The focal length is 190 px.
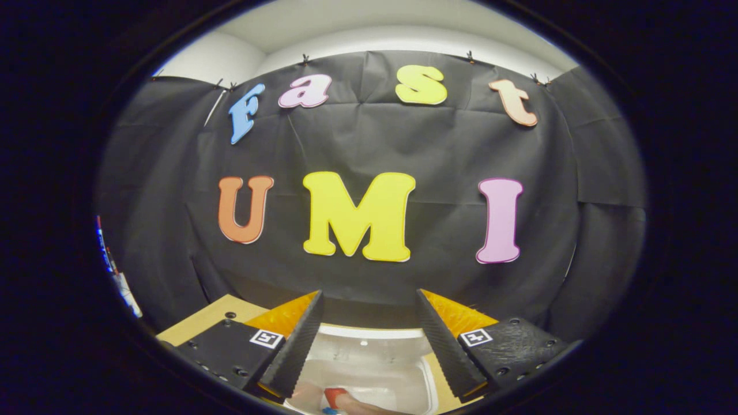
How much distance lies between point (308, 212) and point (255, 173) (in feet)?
0.99

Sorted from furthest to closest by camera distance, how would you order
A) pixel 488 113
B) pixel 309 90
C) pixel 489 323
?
pixel 309 90
pixel 488 113
pixel 489 323

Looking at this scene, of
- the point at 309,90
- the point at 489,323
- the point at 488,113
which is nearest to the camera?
the point at 489,323

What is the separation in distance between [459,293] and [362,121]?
0.75m

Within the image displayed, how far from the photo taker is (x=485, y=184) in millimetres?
494

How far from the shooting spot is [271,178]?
597 mm

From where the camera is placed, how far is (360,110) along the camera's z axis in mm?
560

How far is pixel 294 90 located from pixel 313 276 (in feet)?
2.83

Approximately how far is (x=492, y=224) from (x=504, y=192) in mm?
127

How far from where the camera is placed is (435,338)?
8.3cm

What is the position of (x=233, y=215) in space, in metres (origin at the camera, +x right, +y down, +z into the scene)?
(-0.573, 0.008, 0.614)

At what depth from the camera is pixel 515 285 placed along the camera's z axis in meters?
0.50

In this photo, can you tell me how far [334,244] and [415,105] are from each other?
619 millimetres

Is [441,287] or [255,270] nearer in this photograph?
[441,287]

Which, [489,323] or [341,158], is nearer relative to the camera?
[489,323]

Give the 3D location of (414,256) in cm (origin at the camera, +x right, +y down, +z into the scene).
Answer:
(13.8, 15.4, 55.4)

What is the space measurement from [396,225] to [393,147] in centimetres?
28.0

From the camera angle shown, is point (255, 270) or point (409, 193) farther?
point (255, 270)

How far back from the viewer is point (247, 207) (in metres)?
0.61

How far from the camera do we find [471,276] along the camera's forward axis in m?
0.52

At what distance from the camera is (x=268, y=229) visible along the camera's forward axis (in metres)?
0.60

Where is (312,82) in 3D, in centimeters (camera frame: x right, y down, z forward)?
(-24.8, -63.6, 56.2)

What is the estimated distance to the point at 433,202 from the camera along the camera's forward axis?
53.7 cm
